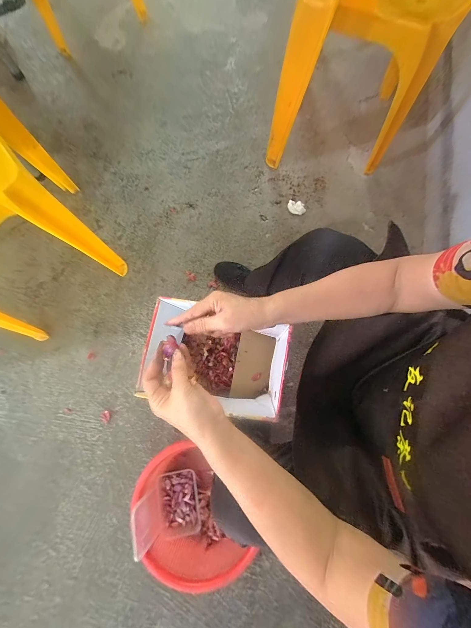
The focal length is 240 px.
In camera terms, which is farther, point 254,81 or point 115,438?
point 254,81

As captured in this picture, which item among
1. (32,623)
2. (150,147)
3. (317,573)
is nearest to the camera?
(317,573)

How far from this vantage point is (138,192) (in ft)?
3.080

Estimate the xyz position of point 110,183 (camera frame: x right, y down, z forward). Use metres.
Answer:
(-0.486, -0.501, 0.944)

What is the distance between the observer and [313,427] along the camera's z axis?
0.400 m

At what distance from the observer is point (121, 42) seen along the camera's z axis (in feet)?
3.495

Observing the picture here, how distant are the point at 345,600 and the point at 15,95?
5.714ft

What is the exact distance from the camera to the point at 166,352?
33.4 centimetres

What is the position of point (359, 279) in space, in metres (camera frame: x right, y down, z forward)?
(0.174, -0.048, 0.349)

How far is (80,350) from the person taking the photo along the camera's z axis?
805 millimetres

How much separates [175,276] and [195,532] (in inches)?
30.87

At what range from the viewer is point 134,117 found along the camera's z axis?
1027mm

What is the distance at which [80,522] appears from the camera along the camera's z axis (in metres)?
0.698

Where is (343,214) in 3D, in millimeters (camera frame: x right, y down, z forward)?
(400, -366, 928)

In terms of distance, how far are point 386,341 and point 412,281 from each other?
0.141 m

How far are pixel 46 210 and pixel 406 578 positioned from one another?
87.1 cm

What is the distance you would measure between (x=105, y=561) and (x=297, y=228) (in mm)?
1229

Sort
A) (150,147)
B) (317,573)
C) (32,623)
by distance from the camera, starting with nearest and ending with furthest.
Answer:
(317,573), (32,623), (150,147)

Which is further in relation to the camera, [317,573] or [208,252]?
[208,252]

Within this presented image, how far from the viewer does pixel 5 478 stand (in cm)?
71.3

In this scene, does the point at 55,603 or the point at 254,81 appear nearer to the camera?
the point at 55,603

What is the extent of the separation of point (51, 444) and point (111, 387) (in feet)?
0.810

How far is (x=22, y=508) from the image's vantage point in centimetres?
69.2
